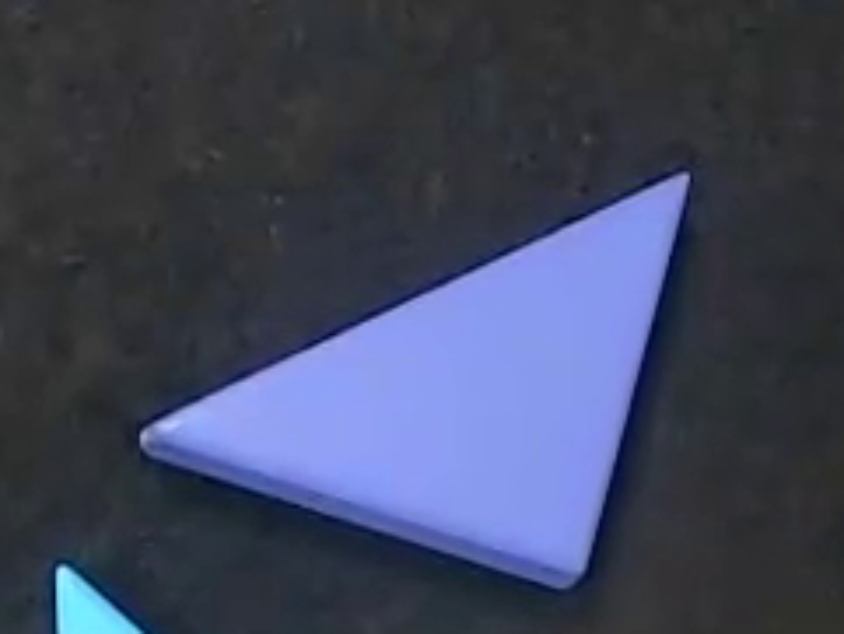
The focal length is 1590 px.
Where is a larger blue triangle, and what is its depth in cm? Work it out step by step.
Position in the image: (450, 425)
Edges: (410, 303), (544, 584)
Size in the image = sqrt((544 - 410)^2 + (584 - 303)^2) = 311 px
Actual size ≈ 3.3 cm
Depth = focal length * actual size / size in the image = 1590 * 3.3 / 311 = 16.9 cm
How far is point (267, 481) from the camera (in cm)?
16.4
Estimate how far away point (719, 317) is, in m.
0.178
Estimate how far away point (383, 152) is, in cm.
17.9
